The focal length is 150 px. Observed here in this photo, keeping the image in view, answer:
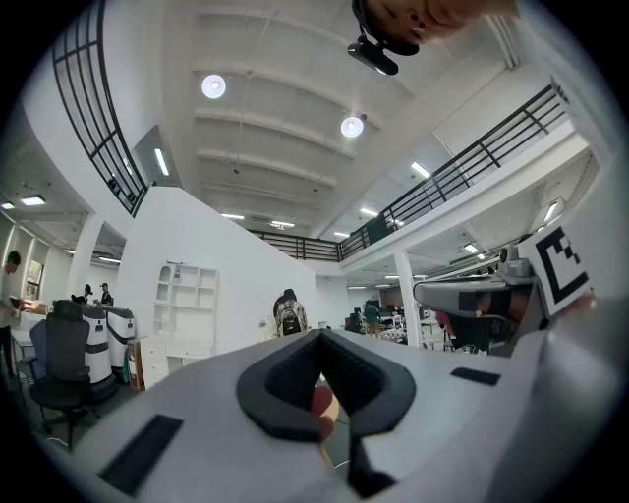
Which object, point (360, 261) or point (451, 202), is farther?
point (360, 261)

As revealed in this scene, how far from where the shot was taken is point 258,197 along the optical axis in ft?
20.158

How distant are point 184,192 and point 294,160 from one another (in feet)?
12.190

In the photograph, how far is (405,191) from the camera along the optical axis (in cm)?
546.1

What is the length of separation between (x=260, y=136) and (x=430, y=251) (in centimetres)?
621.3

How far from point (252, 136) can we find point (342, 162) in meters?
3.224

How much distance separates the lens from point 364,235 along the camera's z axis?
4.543 m

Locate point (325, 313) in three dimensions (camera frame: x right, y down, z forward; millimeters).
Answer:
(382, 2456, 5612)

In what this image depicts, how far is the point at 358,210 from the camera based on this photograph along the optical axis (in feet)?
21.464

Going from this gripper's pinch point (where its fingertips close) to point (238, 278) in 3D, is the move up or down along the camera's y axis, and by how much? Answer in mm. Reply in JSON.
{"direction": "down", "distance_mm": 406}

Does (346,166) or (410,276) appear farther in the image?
(346,166)

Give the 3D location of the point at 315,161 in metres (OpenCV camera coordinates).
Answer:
(-0.007, -3.277, 4.868)

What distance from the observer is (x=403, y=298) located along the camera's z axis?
9.619 ft

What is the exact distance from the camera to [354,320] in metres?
2.590

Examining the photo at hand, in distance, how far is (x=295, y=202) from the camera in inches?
262.05

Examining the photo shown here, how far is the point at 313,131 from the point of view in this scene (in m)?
3.826

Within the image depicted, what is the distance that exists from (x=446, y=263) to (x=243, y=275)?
7.525 meters

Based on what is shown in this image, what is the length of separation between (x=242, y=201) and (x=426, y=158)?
24.881ft

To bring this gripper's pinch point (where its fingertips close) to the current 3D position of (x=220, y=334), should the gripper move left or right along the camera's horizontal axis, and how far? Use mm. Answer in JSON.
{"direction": "left", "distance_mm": 1518}

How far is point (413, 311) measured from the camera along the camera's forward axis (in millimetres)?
2655

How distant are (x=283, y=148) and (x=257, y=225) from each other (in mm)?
4286

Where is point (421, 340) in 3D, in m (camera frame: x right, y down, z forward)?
(2.166, 1.829, 2.416)

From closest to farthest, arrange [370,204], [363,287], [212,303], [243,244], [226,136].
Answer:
[212,303] → [243,244] → [226,136] → [370,204] → [363,287]

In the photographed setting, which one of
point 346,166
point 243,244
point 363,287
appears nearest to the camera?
point 243,244

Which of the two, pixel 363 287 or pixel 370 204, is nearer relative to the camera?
pixel 370 204

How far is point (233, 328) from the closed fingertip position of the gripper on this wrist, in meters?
2.644

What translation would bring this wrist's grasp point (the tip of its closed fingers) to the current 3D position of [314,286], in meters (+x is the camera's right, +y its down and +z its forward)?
(-0.032, 0.653, 2.885)
